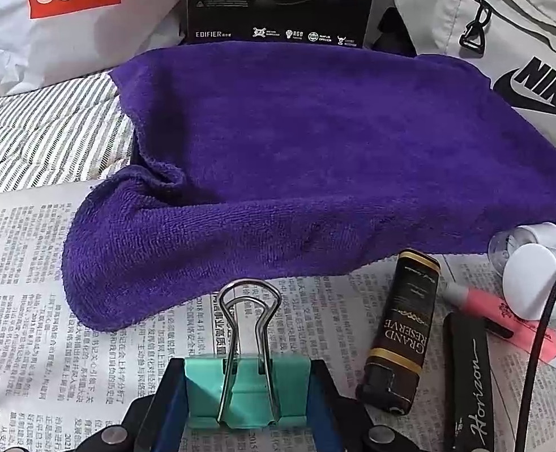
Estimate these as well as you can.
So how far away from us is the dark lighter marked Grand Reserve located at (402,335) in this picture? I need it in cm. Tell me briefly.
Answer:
Estimated at 13 cm.
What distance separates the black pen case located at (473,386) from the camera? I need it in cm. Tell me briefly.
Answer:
Approximately 11 cm.
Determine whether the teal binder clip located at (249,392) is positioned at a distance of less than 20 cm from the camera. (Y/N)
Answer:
Y
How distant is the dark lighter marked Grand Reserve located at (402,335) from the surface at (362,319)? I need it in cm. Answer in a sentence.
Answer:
I'd say 2 cm.
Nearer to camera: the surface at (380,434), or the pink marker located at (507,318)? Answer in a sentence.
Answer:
The surface at (380,434) sits closer.
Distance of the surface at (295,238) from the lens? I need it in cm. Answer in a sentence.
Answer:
It's roughly 14 cm from the lens.
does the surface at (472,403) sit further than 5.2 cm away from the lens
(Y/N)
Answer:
Y
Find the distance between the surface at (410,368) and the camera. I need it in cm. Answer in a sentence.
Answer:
The surface at (410,368) sits about 12 cm away.
